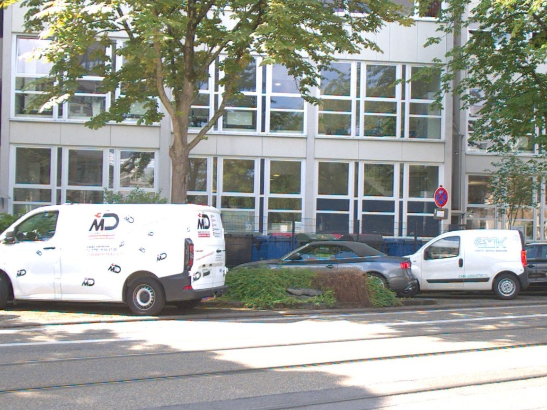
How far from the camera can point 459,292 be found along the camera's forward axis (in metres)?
20.8

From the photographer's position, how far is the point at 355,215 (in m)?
29.7

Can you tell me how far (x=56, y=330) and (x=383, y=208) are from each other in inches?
804

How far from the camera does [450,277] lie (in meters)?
19.3

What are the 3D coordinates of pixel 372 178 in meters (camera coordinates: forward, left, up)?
(32.09, -4.17, 1.08)

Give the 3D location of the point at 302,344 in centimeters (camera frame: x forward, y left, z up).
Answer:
(943, -36, -165)

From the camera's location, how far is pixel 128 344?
932 centimetres

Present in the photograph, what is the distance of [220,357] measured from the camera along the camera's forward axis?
28.0 ft

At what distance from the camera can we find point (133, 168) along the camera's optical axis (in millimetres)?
32551

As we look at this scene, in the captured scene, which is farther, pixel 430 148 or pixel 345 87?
pixel 345 87

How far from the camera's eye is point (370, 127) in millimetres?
34396

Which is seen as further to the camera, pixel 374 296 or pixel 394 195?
pixel 394 195

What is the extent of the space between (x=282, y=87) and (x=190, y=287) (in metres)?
21.3

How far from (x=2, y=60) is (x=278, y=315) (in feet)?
60.9

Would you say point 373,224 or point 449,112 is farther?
point 449,112

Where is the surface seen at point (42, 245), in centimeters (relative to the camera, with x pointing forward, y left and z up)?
(1414, 425, -71)

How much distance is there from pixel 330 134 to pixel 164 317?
17799 millimetres

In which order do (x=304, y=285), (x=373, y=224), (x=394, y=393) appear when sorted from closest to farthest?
(x=394, y=393), (x=304, y=285), (x=373, y=224)

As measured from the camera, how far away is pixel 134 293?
44.3ft

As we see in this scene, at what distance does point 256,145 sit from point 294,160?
8.98 feet

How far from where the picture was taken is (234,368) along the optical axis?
7790mm

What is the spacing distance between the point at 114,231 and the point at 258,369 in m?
6.78

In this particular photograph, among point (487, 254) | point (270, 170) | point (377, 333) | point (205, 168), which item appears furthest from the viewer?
point (205, 168)
